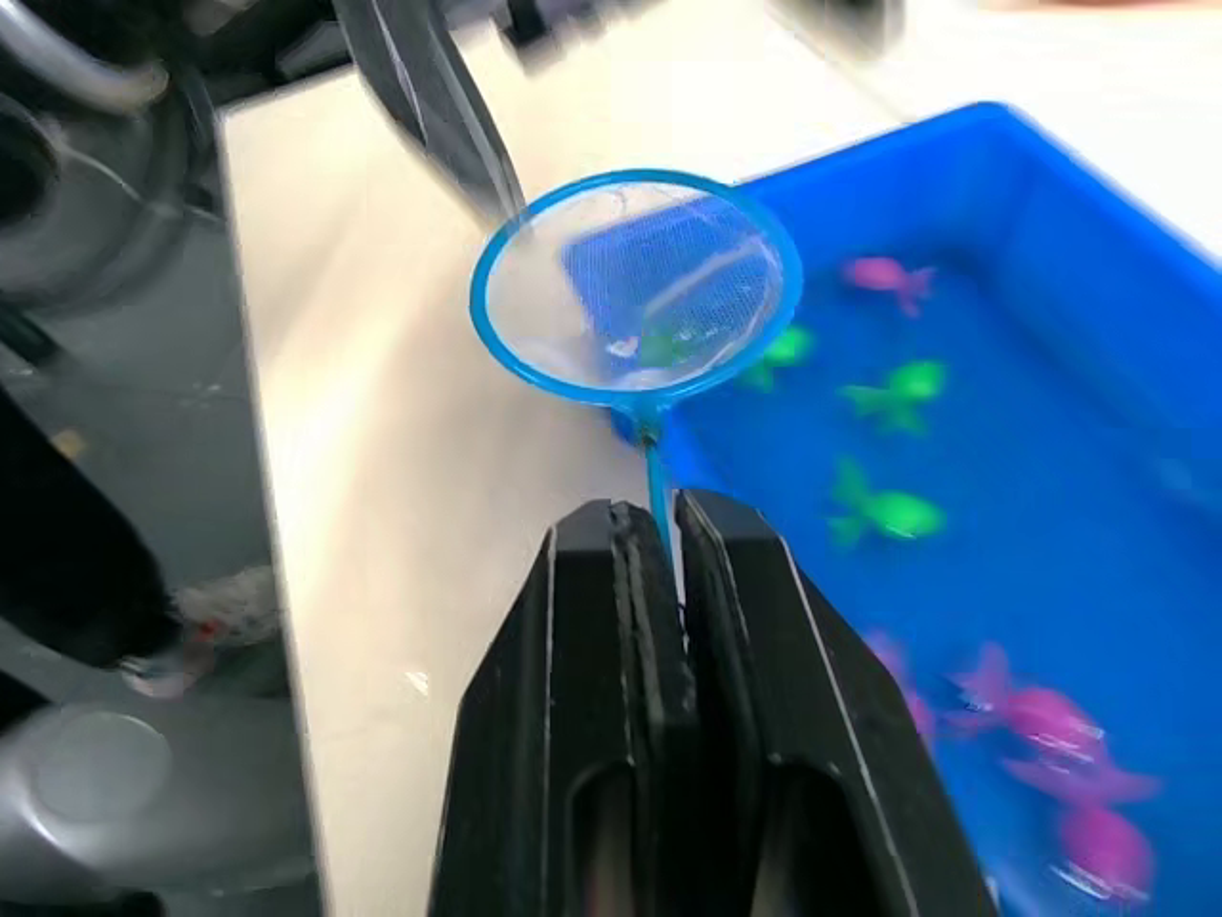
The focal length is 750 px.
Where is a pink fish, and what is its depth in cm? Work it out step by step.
Location: (881, 276)
Endpoints: (845, 273), (926, 293)
Size in pixels = sqrt((926 - 845)**2 + (293 - 273)**2) = 83 px
Physical size ~ 3.7 cm
Depth = focal length * physical size / size in pixels = 750 * 3.7 / 83 = 33.4 cm
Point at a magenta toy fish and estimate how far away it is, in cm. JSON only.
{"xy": [1110, 858], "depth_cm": 19.9}
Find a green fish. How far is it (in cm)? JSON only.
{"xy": [919, 381], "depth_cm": 29.8}
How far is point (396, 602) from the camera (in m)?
0.292
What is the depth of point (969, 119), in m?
0.300
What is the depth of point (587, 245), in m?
0.176
